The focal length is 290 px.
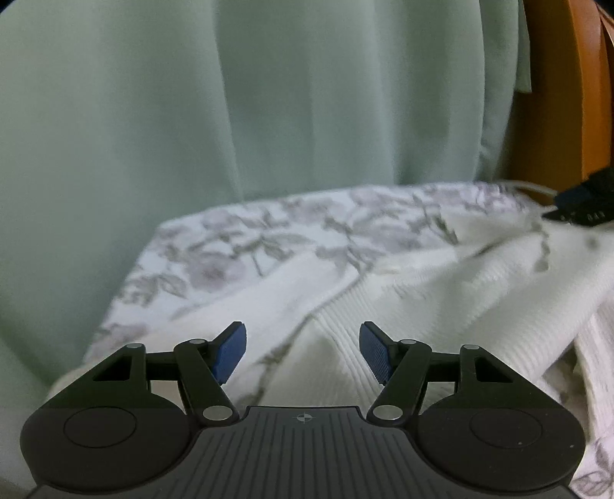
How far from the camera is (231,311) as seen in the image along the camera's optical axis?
240mm

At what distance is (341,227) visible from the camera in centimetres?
34.3

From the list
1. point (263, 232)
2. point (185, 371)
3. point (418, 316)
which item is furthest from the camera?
point (263, 232)

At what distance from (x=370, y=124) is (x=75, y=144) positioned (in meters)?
0.453

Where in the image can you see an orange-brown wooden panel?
[557,96]

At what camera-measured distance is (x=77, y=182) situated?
31.7 centimetres

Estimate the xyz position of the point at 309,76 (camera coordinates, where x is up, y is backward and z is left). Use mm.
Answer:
(244, -327, -2)

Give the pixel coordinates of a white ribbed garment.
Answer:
[441,307]

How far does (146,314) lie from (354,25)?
0.427 meters

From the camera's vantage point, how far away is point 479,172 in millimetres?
435

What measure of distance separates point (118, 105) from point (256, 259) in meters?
0.311

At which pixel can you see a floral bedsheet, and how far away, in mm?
(238, 246), 328 mm

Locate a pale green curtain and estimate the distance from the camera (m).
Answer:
[269,96], 0.340 m

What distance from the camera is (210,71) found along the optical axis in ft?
1.000

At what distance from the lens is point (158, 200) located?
0.401m

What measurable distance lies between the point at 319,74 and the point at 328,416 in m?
0.390

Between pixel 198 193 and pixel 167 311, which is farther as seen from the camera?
pixel 198 193

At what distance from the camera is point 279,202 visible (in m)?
0.407

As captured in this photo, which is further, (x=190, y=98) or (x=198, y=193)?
(x=198, y=193)

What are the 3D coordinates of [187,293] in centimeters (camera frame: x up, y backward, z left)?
(-3.3, -26.4, 11.9)

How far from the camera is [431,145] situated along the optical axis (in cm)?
40.4
